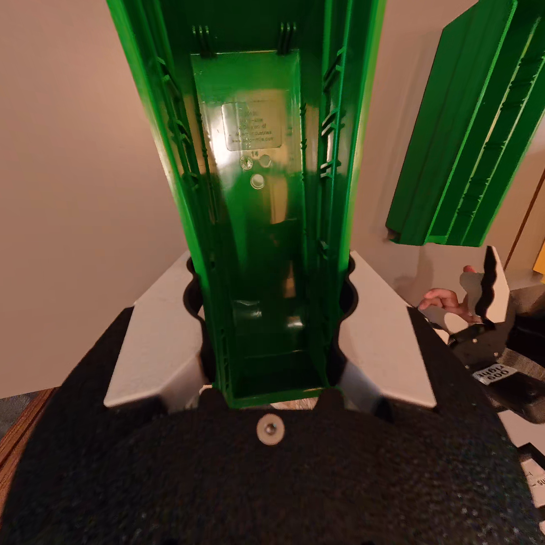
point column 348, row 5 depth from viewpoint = 9.7cm
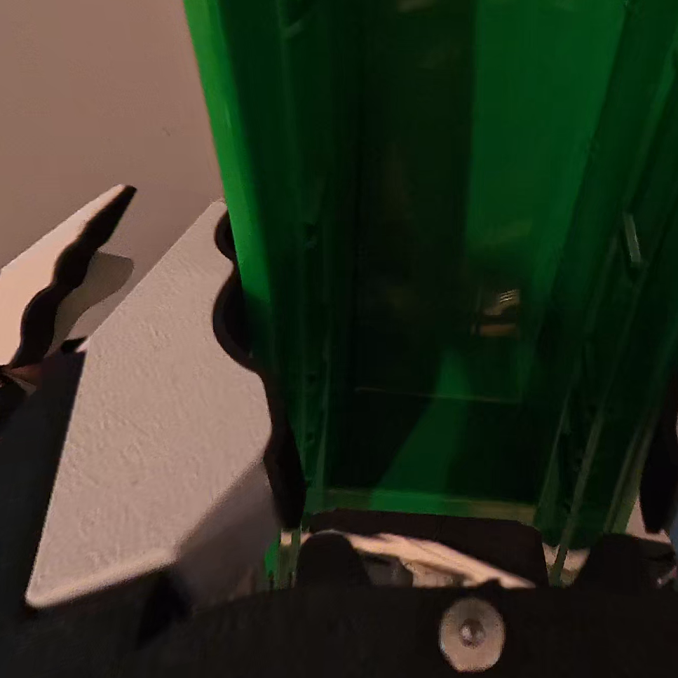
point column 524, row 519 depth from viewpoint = 21.3cm
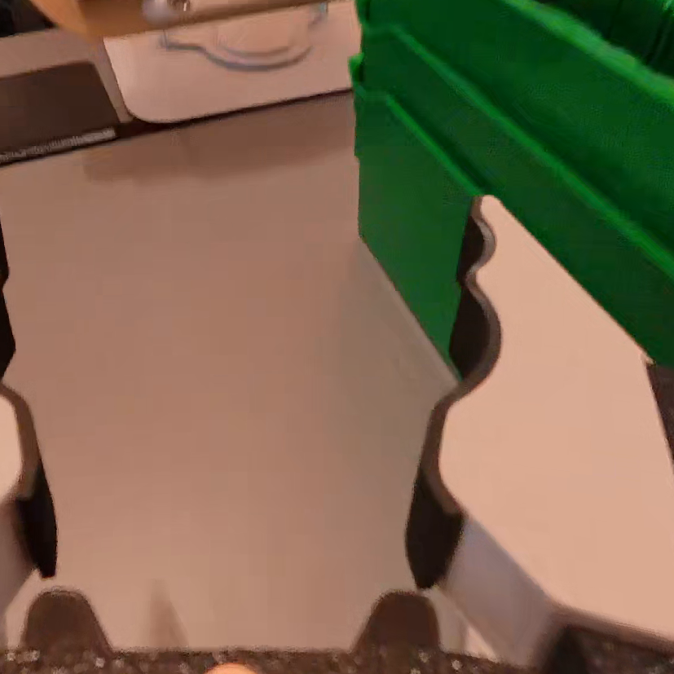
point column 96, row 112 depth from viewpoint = 41.8cm
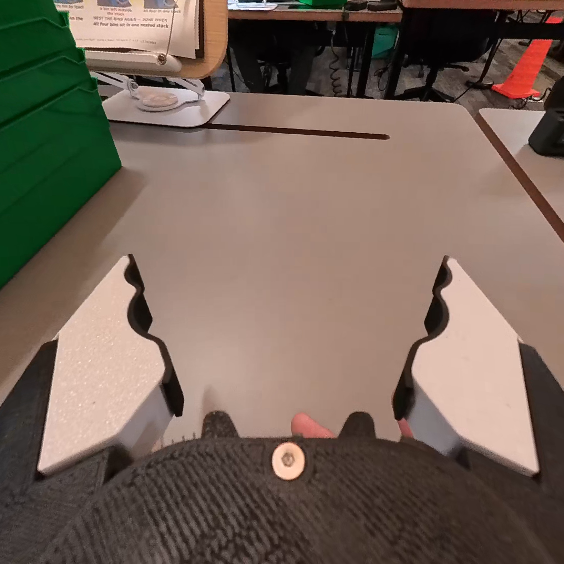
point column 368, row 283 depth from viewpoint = 25.1cm
